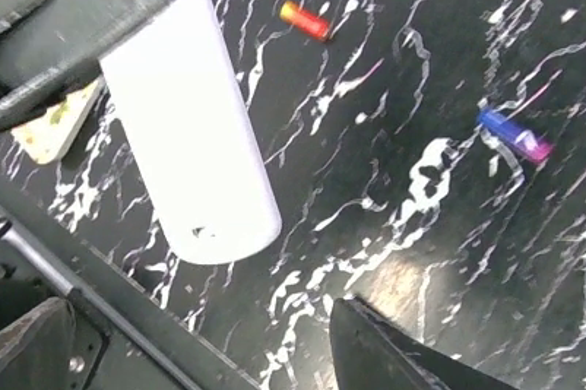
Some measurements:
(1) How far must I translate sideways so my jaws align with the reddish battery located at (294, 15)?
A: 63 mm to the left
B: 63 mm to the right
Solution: B
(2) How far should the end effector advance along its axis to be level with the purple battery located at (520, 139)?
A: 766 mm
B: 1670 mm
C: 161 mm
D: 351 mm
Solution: C
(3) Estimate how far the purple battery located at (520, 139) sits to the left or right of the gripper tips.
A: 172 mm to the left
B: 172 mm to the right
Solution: B
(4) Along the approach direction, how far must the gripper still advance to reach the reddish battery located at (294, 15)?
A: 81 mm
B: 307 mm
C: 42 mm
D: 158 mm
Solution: B
